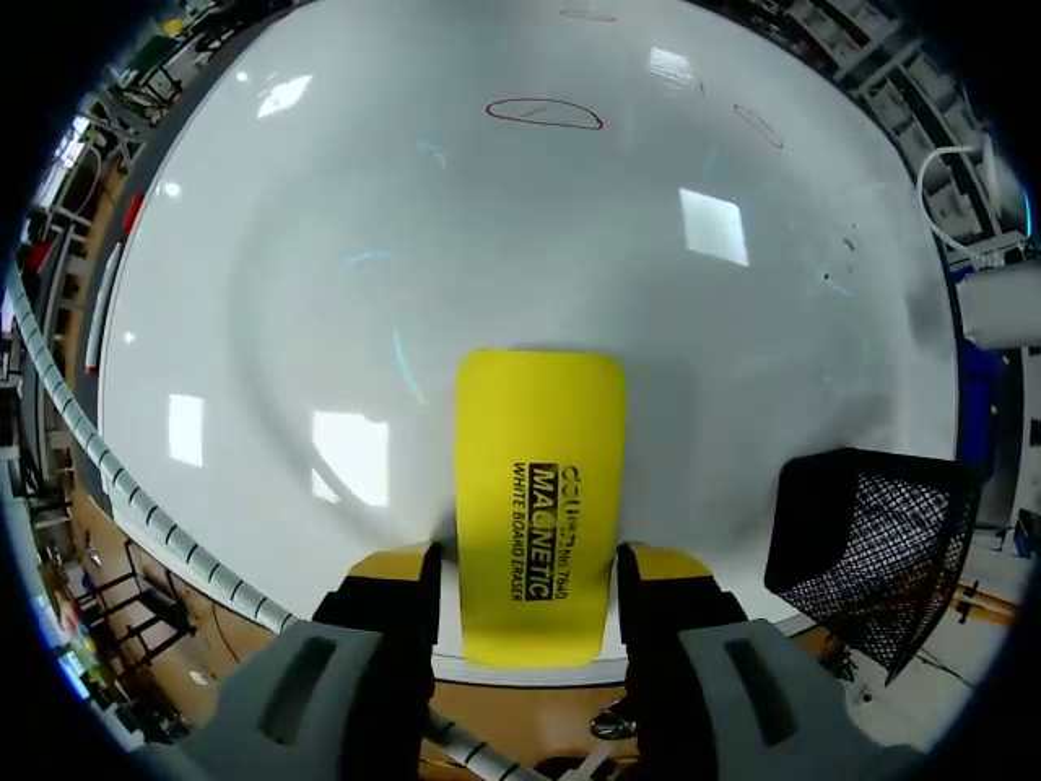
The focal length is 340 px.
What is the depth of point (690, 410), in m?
0.126
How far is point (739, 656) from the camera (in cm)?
4.2
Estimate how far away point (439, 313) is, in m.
0.121
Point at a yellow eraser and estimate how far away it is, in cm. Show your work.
Position in the image: (540, 415)
Endpoints: (457, 509), (617, 509)
Apparent span = 617 - 457 = 160 px
Real span: about 4.8 cm
Distance = focal length * real span / apparent span = 340 * 4.8 / 160 = 10.2 cm
